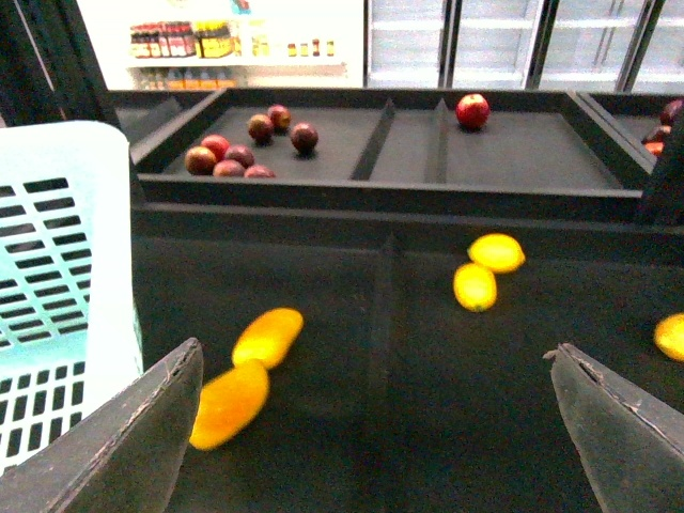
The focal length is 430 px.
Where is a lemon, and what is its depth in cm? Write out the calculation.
Pixel: (497, 251)
Opposite edges: (476, 241), (522, 264)
Size in pixels = √((522 − 476)² + (264 − 241)²) = 51 px
Actual size ≈ 8.8 cm
Depth = focal length × actual size ÷ size in pixels = 430 × 8.8 ÷ 51 = 74.2 cm
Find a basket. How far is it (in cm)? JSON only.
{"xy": [70, 333], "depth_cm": 37.3}
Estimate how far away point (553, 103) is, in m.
1.394
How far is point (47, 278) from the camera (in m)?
0.342
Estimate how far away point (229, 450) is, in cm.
49.6
